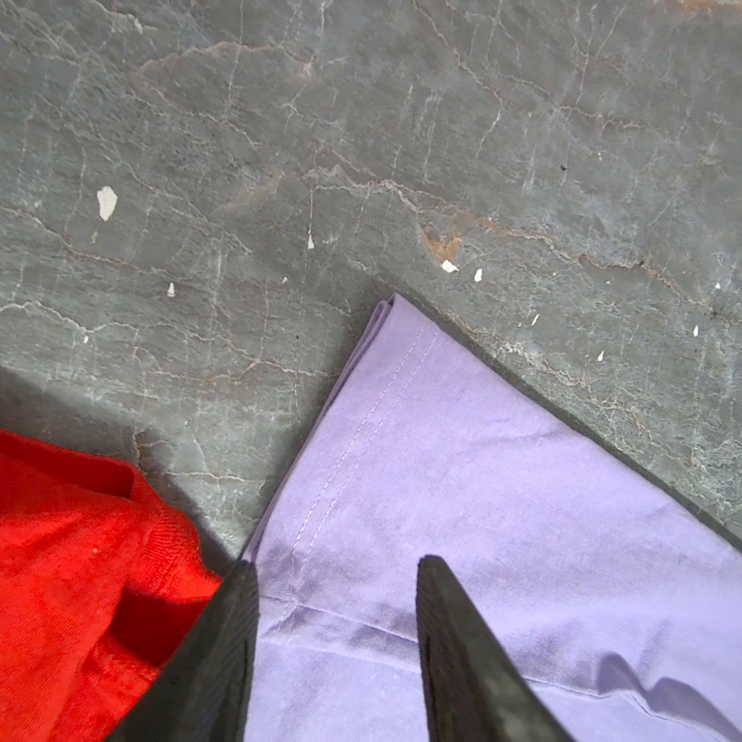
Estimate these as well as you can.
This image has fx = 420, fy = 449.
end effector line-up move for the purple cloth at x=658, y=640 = 0.164 m to the right, then 0.130 m down
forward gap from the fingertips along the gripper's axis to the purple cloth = 0.064 m
